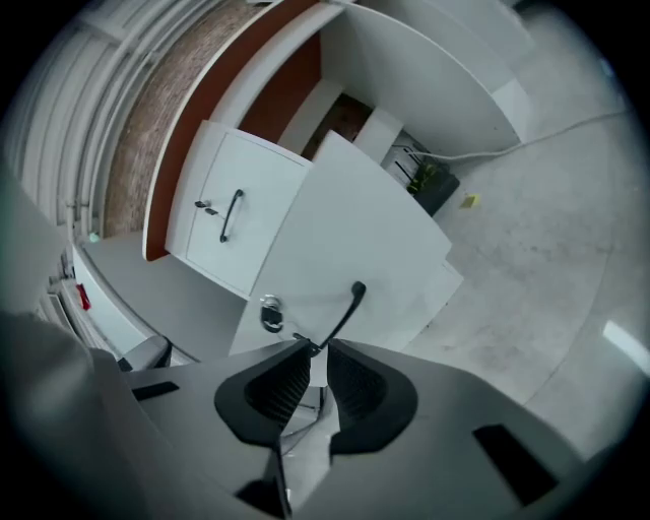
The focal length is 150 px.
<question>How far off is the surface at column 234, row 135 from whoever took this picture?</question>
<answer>I'd estimate 21.4 cm.</answer>
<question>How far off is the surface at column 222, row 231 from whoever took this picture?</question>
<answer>I'd estimate 26.4 cm.</answer>
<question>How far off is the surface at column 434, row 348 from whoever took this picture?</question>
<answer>I'd estimate 31.1 cm.</answer>
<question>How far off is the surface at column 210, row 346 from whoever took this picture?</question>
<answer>I'd estimate 47.3 cm.</answer>
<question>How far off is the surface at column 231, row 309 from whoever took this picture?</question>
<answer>I'd estimate 69.4 cm.</answer>
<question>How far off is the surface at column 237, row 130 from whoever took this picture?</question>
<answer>I'd estimate 21.1 cm.</answer>
